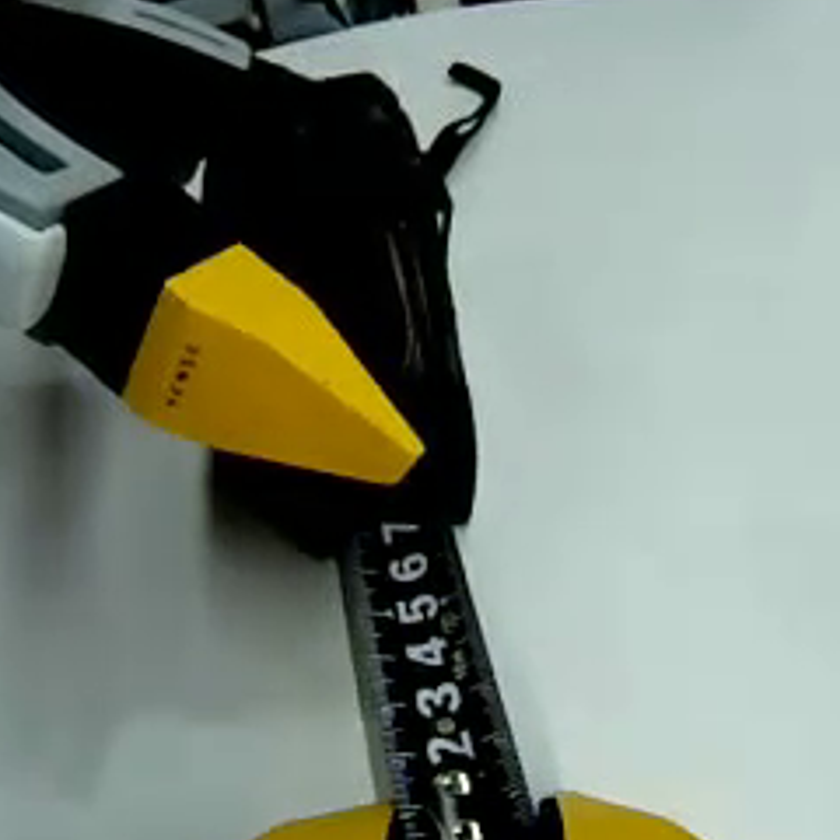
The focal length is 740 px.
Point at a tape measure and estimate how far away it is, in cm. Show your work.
Location: (446, 754)
Edges: (366, 720), (493, 681)
Size in pixels = √((493 - 366)² + (720 - 681)²) = 133 px
Real size ≈ 2.2 cm
Distance from the camera = focal length · real size / size in pixels = 740 · 2.2 / 133 = 12.2 cm
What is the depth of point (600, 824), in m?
0.094
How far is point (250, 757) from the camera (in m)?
0.145
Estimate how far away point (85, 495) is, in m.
0.199
